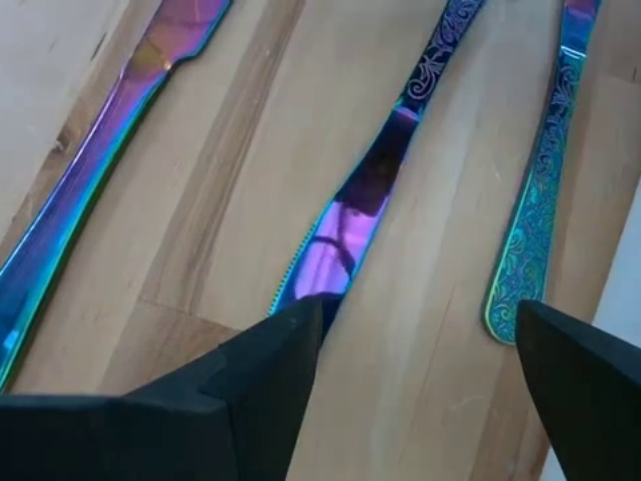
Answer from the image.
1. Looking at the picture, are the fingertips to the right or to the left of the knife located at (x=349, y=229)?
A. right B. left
A. right
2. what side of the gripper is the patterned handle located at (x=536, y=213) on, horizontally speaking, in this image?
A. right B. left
A. right
